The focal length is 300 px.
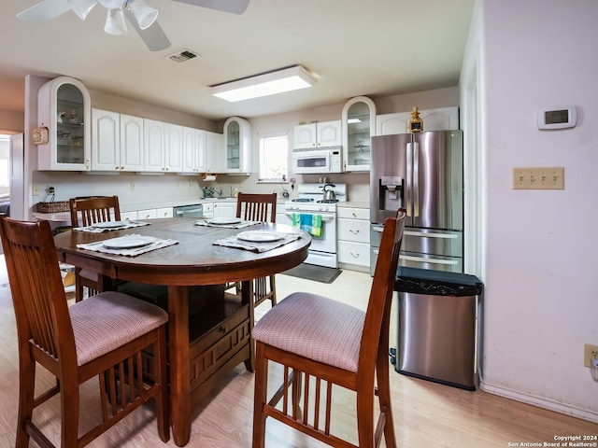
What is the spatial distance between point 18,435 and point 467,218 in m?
3.37

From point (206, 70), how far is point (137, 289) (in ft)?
7.84

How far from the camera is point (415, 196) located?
125 inches

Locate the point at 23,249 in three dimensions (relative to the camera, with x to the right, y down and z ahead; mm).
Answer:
(-967, 90, 1039)

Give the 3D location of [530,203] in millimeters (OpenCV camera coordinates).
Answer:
(1176, -107, 1504)

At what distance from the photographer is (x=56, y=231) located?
288cm

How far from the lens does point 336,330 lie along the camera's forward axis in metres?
1.09

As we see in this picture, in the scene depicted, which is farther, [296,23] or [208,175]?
[208,175]

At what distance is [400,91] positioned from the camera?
384cm

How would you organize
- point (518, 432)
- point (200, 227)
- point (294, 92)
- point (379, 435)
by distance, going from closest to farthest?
point (379, 435) → point (518, 432) → point (200, 227) → point (294, 92)

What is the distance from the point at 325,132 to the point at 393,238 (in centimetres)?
359

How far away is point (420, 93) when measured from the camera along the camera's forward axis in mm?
3832

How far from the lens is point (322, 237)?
402 cm

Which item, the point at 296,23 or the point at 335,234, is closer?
the point at 296,23

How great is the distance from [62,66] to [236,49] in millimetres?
1828

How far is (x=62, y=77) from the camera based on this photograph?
313 cm

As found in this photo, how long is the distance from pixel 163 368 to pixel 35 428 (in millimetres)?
508

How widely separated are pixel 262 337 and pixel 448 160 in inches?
107

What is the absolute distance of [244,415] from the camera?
4.81ft

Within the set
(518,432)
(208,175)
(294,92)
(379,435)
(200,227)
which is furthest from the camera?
(208,175)

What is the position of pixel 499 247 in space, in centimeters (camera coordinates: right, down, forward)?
(107, 13, 158)

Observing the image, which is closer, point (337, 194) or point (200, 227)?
point (200, 227)

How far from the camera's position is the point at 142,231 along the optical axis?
1842mm
